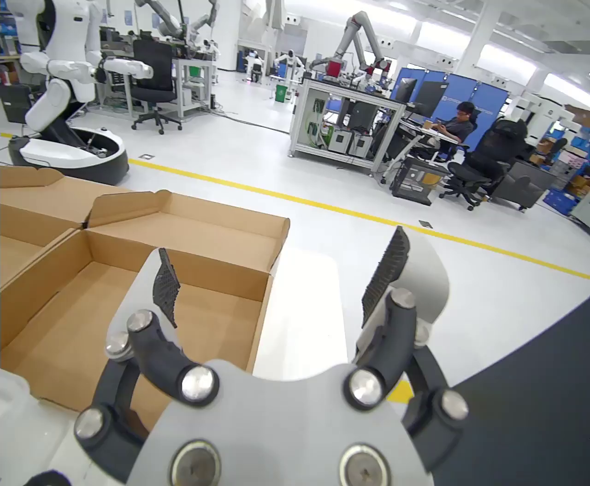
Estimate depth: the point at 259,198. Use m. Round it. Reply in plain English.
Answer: The range from the camera to the point at 259,198 is 2.0 meters.
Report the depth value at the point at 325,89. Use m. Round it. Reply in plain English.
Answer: Looking through the camera, the point at 325,89 is about 2.5 meters away.
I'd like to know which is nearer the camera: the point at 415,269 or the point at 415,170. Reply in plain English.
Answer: For the point at 415,269 versus the point at 415,170, closer to the camera is the point at 415,269.
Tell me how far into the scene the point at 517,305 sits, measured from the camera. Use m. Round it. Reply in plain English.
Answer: From the look of it, the point at 517,305 is 1.5 meters from the camera.
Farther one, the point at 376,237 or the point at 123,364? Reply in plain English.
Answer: Out of the point at 376,237 and the point at 123,364, the one further from the camera is the point at 376,237.
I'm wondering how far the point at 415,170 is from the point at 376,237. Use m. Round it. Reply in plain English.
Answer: Measured in 3D, the distance from the point at 376,237 to the point at 415,170 is 1.3 meters.
